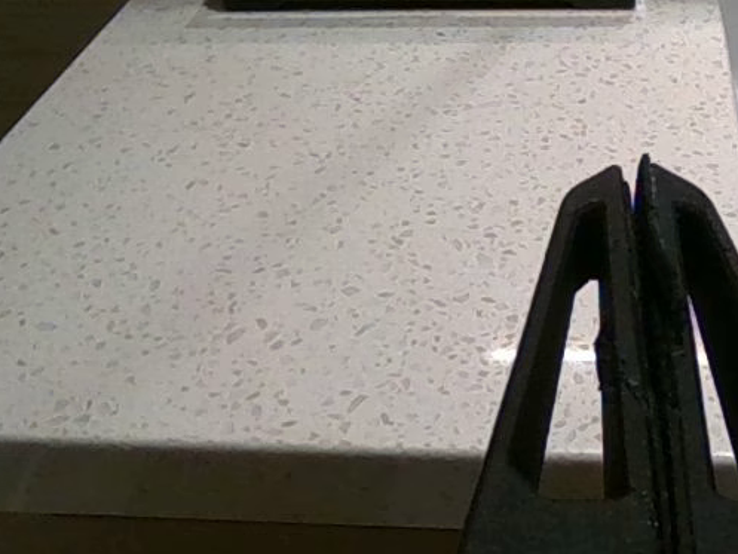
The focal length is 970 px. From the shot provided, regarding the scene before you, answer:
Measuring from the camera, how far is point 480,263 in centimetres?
34.4

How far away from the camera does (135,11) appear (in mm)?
532

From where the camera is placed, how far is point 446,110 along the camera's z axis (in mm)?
424

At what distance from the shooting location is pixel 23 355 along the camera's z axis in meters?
0.347

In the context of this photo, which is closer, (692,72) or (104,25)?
(692,72)

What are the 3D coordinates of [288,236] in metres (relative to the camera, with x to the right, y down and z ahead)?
(-0.028, -0.015, 0.370)

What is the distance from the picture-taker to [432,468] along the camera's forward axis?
28.9cm

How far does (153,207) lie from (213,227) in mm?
30

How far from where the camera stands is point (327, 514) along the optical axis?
1.027 ft

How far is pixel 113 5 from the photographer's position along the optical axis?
0.562 m

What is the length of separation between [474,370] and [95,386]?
4.75 inches

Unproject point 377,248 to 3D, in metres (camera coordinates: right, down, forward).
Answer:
(0.004, -0.010, 0.358)

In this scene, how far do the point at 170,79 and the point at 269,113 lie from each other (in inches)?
2.44

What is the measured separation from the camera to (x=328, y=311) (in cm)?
33.7

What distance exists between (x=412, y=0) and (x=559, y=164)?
15.9 centimetres

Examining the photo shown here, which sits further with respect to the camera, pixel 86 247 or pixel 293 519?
pixel 86 247

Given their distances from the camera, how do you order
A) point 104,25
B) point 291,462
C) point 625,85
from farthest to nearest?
point 104,25
point 625,85
point 291,462

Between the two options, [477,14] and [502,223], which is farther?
[477,14]

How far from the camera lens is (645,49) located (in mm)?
448

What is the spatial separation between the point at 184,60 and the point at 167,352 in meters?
0.199

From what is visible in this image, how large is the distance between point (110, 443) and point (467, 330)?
0.371 feet

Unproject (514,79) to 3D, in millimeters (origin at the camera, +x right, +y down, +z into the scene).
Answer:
(66, -91, 438)

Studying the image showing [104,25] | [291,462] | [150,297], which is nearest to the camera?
[291,462]
